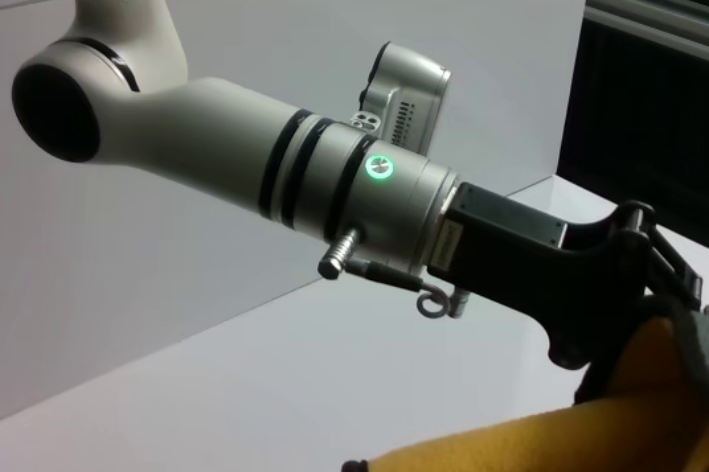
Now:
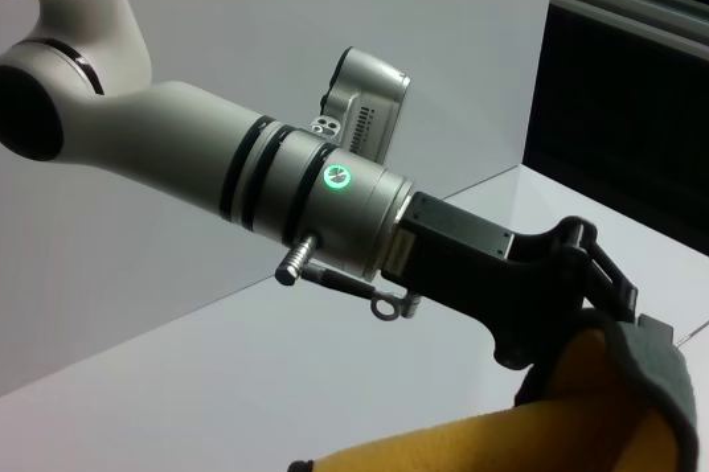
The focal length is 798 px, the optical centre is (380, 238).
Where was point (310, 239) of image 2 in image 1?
[353, 232]
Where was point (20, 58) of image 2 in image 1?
[56, 57]
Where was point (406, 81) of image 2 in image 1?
[447, 74]
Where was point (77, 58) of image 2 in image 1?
[113, 58]
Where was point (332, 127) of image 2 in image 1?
[372, 122]
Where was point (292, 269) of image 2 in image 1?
[336, 261]
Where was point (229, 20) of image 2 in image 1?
[263, 26]
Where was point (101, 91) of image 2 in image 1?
[137, 89]
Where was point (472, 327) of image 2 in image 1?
[508, 337]
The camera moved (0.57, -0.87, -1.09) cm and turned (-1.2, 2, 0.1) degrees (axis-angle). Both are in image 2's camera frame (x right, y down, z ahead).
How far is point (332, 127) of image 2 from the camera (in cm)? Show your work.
Same point in image 1: (372, 122)
Lens distortion: small
With the camera's turn undone = (372, 122) rotated by (1.2, -2, -0.1) degrees = (344, 105)
Parallax in y = 105 - 127 = -22 px
Pixels from centre = 105 - 238 = -133 px
Depth = (focal length * move down - pixels from centre * move ahead) / parallax = (798 * (-0.87) - (-133) * (-1.09)) / (-22) = (-694.26 - 144.97) / (-22) = -839.23 / (-22) = 38.1 cm
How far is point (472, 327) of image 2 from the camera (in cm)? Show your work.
Same point in image 1: (508, 337)
Lens distortion: small
With the camera's turn undone = (508, 337) rotated by (1.2, -2, -0.1) degrees = (479, 319)
Parallax in y = 319 - 327 = -8 px, too small to triangulate
Depth: about 88.5 cm
